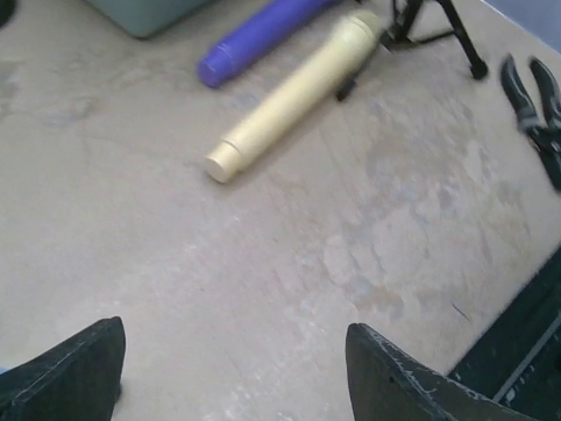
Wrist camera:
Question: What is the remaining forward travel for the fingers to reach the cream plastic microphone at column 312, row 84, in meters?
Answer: ~0.318 m

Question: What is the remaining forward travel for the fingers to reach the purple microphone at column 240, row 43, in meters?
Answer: ~0.359 m

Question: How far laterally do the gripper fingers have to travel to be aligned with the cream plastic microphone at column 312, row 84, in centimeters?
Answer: 5.4 cm to the right

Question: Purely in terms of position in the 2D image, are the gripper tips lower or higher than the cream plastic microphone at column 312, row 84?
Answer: lower

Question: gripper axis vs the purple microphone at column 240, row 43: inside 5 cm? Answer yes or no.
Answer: no

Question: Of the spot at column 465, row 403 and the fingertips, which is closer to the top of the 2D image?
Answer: the fingertips

